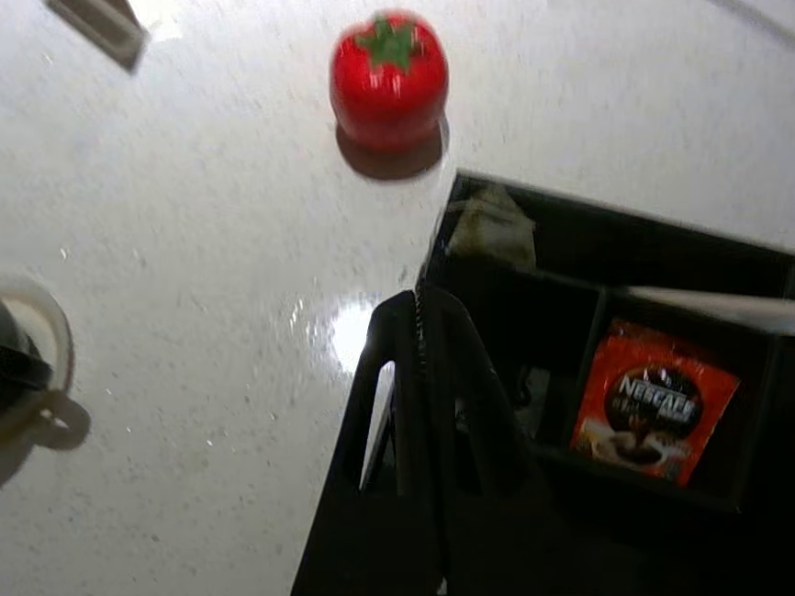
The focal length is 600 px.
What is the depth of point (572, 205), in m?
0.276
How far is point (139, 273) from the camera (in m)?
0.361
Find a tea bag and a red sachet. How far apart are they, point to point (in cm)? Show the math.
Tea bag: pixel (491, 231), depth ~ 27.5 cm
Red sachet: pixel (651, 402), depth ~ 29.4 cm
Gap across the image ~ 11.7 cm
Depth gap = 29.4 - 27.5 = 1.9 cm
Straight-line distance = sqrt(gap across the image**2 + depth gap**2) = sqrt(11.7**2 + 1.9**2) = 11.9 cm
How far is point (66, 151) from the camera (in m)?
0.393
